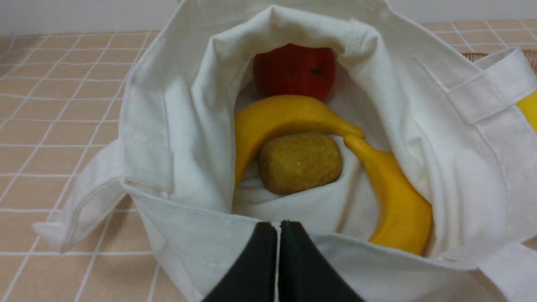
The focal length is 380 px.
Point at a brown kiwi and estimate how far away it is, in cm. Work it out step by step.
Location: (300, 163)
Endpoints: (258, 172), (339, 150)
Span in pixels = √((339 − 258)² + (172 − 150)²) = 84 px
Actual span ≈ 6.8 cm
Depth = focal length × actual span ÷ span in pixels = 380 × 6.8 ÷ 84 = 30.8 cm
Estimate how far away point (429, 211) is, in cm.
25.2
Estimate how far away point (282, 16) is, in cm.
24.3
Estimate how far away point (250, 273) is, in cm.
8.4
